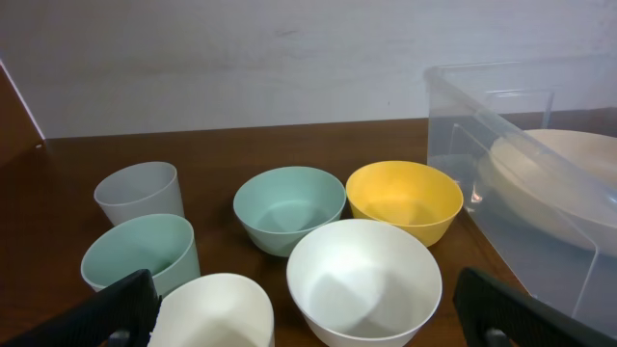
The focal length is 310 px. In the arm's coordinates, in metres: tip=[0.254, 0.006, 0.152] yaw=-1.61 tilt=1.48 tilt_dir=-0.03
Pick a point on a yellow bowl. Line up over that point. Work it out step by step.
Yellow bowl: at (403, 194)
Spot straight below the gripper: below the picture
Offset right in the picture ≈ 0.107 m
Offset up in the picture ≈ 0.256 m
Picture right, in the arm's axes = (cos(yaw), sin(yaw)) = (cos(-1.61), sin(-1.61)) = (-0.039, -0.999)
Picture up, in the arm's axes = (-sin(yaw), cos(yaw)) = (0.999, -0.039)
Move = offset right · picture right + offset up · picture up = 0.107 · (-0.039, -0.999) + 0.256 · (0.999, -0.039) = (0.252, -0.117) m
Target = tip + move = (0.254, 0.006) + (0.252, -0.117) = (0.506, -0.111) m
Distance to move = √(0.252² + (-0.117)²) = 0.278 m
Lined up to begin with (within 0.02 m)? 0.278 ≥ 0.02, so no
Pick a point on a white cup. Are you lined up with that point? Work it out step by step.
White cup: at (138, 183)
Spot straight below the gripper: below the picture
Offset right in the picture ≈ -0.192 m
Offset up in the picture ≈ 0.217 m
Picture right, in the arm's axes = (cos(yaw), sin(yaw)) = (cos(-1.61), sin(-1.61)) = (-0.039, -0.999)
Picture up, in the arm's axes = (-sin(yaw), cos(yaw)) = (0.999, -0.039)
Move = offset right · picture right + offset up · picture up = -0.192 · (-0.039, -0.999) + 0.217 · (0.999, -0.039) = (0.224, 0.183) m
Target = tip + move = (0.254, 0.006) + (0.224, 0.183) = (0.478, 0.189) m
Distance to move = √(0.224² + 0.183²) = 0.289 m
Lined up (within 0.02 m)? 0.289 ≥ 0.02, so no
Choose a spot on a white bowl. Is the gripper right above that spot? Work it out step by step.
White bowl: at (364, 276)
Spot straight below the gripper: below the picture
Offset right in the picture ≈ 0.042 m
Offset up in the picture ≈ 0.131 m
Picture right, in the arm's axes = (cos(yaw), sin(yaw)) = (cos(-1.61), sin(-1.61)) = (-0.039, -0.999)
Picture up, in the arm's axes = (-sin(yaw), cos(yaw)) = (0.999, -0.039)
Move = offset right · picture right + offset up · picture up = 0.042 · (-0.039, -0.999) + 0.131 · (0.999, -0.039) = (0.129, -0.047) m
Target = tip + move = (0.254, 0.006) + (0.129, -0.047) = (0.383, -0.041) m
Distance to move = √(0.129² + (-0.047)²) = 0.137 m
Lined up (within 0.02 m)? 0.137 ≥ 0.02, so no
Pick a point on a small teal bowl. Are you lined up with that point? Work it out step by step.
Small teal bowl: at (290, 200)
Spot straight below the gripper: below the picture
Offset right in the picture ≈ -0.033 m
Offset up in the picture ≈ 0.255 m
Picture right, in the arm's axes = (cos(yaw), sin(yaw)) = (cos(-1.61), sin(-1.61)) = (-0.039, -0.999)
Picture up, in the arm's axes = (-sin(yaw), cos(yaw)) = (0.999, -0.039)
Move = offset right · picture right + offset up · picture up = -0.033 · (-0.039, -0.999) + 0.255 · (0.999, -0.039) = (0.256, 0.023) m
Target = tip + move = (0.254, 0.006) + (0.256, 0.023) = (0.510, 0.029) m
Distance to move = √(0.256² + 0.023²) = 0.257 m
Lined up (within 0.02 m)? 0.257 ≥ 0.02, so no
